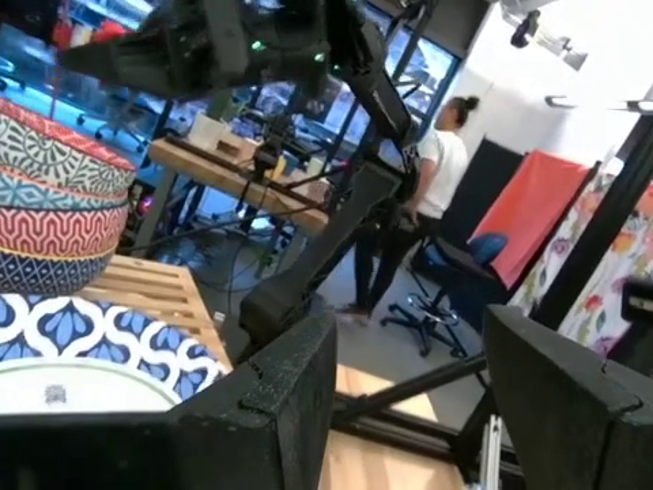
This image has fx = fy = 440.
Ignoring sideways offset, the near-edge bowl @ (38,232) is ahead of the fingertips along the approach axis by 0.206 m.
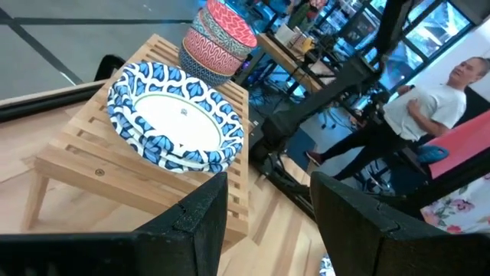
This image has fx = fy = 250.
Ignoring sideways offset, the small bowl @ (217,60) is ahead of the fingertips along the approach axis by 0.379 m.
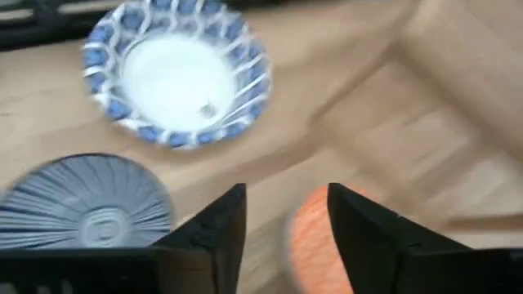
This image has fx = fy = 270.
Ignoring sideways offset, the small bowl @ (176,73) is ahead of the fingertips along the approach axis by 0.272 m.
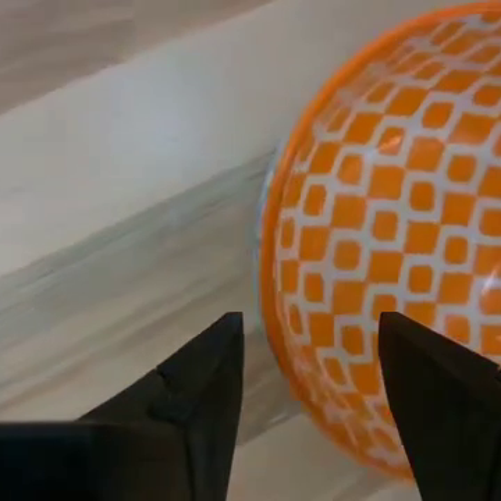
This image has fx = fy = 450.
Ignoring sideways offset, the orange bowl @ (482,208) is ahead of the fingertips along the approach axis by 0.059 m.
